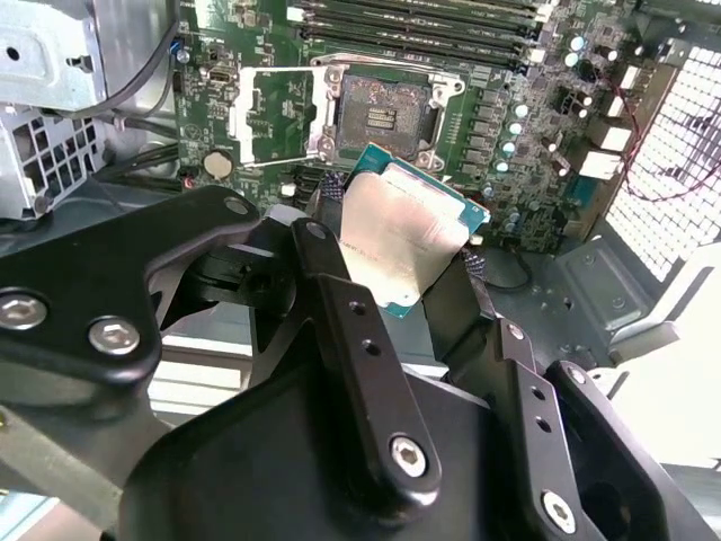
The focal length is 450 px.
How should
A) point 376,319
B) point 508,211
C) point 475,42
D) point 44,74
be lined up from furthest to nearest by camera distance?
1. point 508,211
2. point 475,42
3. point 44,74
4. point 376,319

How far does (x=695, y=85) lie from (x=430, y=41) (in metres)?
0.150

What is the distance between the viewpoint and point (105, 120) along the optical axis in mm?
323

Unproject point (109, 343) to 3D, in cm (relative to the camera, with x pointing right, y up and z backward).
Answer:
(-3.4, -1.0, -6.0)

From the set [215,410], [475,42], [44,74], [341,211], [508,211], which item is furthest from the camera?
[508,211]

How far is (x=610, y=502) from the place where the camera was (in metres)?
0.089

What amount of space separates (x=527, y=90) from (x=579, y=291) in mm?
137

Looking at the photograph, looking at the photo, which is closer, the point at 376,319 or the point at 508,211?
the point at 376,319

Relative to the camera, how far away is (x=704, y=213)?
22.5 centimetres

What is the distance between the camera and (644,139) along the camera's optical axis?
277mm

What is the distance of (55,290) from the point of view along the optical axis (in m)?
0.063

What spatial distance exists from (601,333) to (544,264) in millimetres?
87

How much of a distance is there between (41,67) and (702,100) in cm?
34.1

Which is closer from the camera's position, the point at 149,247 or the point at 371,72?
the point at 149,247

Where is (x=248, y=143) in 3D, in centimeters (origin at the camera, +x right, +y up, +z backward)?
(-6.8, 7.7, -27.8)

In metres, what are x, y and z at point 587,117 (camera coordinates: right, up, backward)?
(0.157, 0.104, -0.305)

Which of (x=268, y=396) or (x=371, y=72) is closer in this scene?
(x=268, y=396)

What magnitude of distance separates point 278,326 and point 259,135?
0.795 ft

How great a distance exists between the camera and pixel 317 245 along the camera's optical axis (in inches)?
4.16

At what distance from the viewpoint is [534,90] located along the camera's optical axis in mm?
297

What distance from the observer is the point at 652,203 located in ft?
0.865

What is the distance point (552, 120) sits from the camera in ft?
1.010

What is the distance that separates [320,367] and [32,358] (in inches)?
1.62
